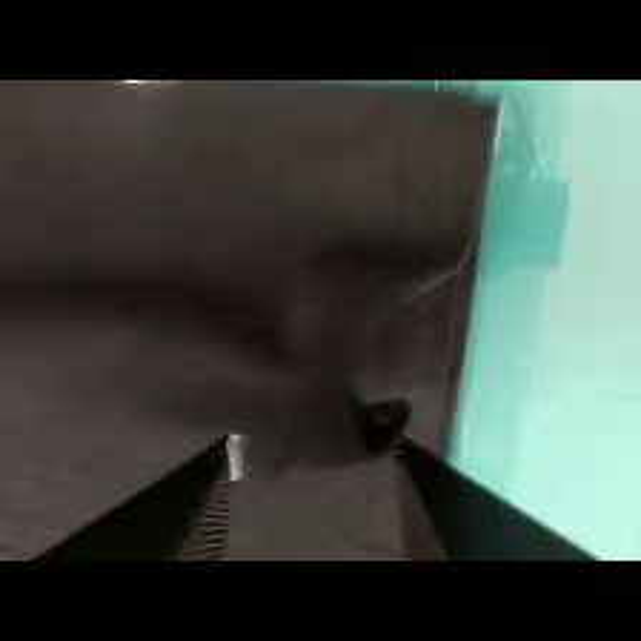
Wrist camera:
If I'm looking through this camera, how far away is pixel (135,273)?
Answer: around 22.7 centimetres
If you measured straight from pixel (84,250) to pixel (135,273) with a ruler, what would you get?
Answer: around 2.0 centimetres
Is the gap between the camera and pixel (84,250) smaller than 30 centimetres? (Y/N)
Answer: Y
